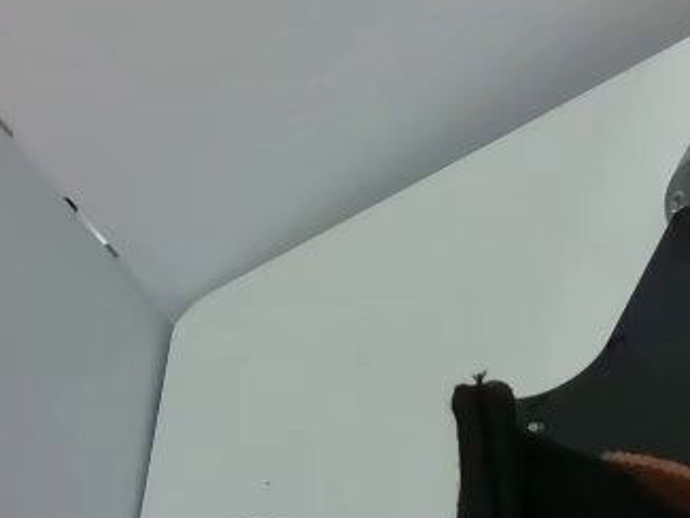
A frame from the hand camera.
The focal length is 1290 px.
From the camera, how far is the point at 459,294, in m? I'd say 0.724 m.
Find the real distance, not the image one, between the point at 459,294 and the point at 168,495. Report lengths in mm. Roughly 207 mm in a straight line.
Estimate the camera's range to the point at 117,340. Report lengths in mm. Estimated at 843 mm.
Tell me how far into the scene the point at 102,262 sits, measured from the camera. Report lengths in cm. Maybe 87.5 cm.
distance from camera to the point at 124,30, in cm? I'd estimate 80.9 cm.
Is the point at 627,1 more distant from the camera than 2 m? No.
